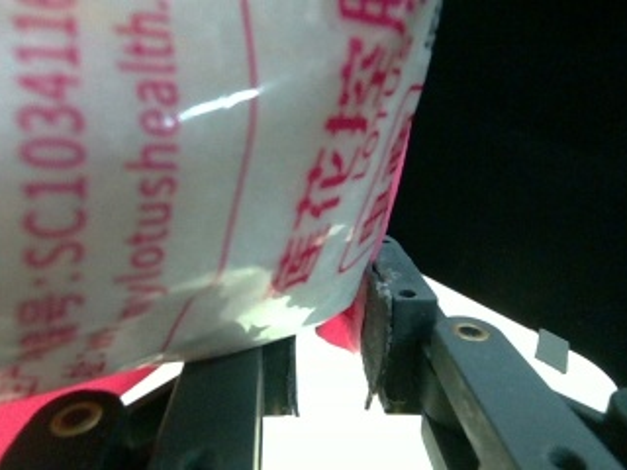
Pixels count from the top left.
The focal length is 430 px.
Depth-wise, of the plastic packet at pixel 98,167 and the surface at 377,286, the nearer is the plastic packet at pixel 98,167.
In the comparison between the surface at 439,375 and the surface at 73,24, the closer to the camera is the surface at 73,24.
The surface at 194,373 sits 6 cm from the camera.
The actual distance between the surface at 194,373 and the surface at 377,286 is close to 4 cm.
